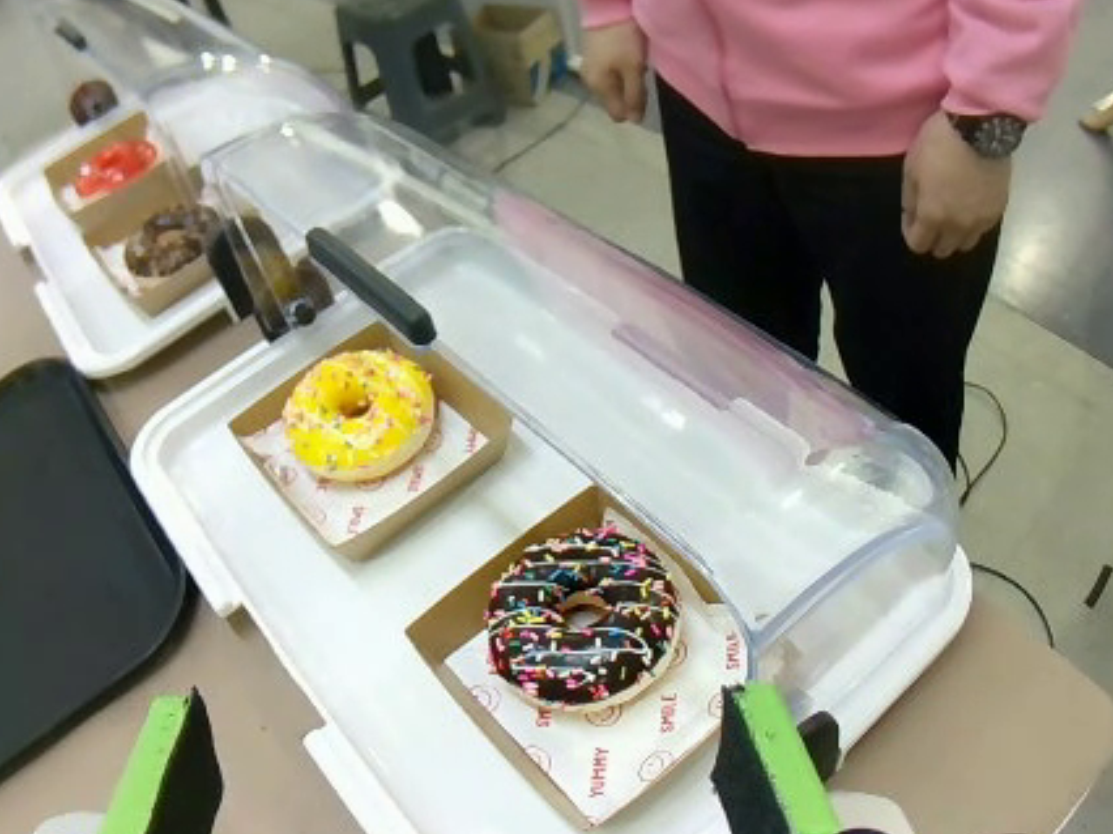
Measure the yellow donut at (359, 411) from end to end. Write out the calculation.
Real span ≈ 9.3 cm
Opposite edges: (285, 430), (433, 401)
Apparent span = √((433 − 285)² + (430 − 401)²) = 151 px
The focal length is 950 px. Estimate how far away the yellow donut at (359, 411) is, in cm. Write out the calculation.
Distance from the camera = focal length × real span / apparent span = 950 × 9.3 / 151 = 58.5 cm
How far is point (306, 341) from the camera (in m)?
0.642
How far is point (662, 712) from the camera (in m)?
0.433
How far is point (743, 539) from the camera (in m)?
0.356
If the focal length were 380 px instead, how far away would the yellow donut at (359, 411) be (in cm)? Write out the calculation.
Distance from the camera = focal length × real span / apparent span = 380 × 9.3 / 151 = 23.4 cm
